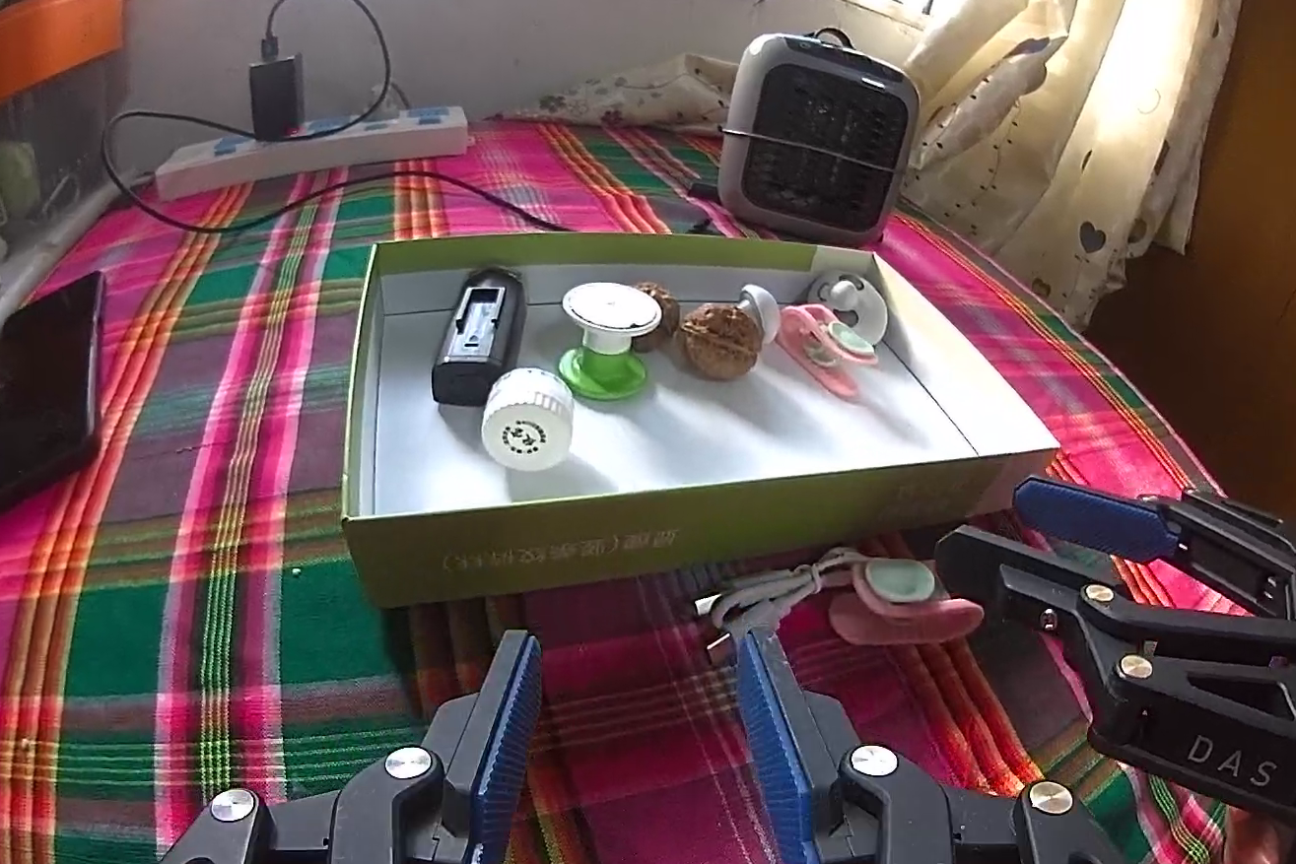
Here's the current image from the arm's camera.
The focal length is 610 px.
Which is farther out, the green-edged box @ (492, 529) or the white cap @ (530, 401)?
the white cap

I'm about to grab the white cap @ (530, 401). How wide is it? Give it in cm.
approximately 2.5 centimeters

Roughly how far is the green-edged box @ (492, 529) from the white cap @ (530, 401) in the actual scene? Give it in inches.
approximately 1.9 inches

